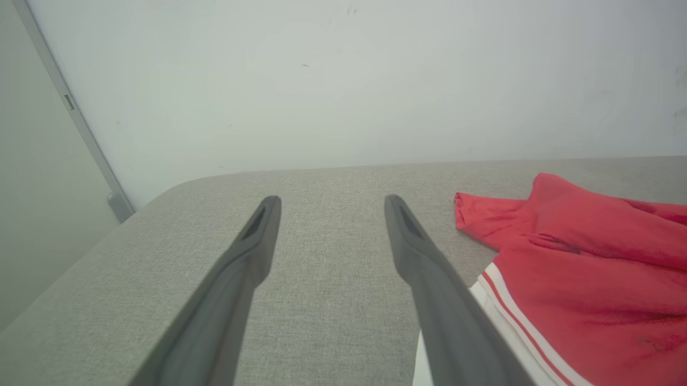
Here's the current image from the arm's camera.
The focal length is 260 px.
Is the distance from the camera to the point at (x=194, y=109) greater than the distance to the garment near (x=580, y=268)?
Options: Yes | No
Yes
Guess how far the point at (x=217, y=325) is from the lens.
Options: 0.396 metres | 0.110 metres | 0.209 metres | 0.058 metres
0.058 metres
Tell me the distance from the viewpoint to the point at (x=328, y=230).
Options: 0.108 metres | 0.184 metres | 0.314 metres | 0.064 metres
0.314 metres
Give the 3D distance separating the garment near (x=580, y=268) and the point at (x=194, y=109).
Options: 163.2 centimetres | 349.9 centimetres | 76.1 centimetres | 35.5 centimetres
76.1 centimetres
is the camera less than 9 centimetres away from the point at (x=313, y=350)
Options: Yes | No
No
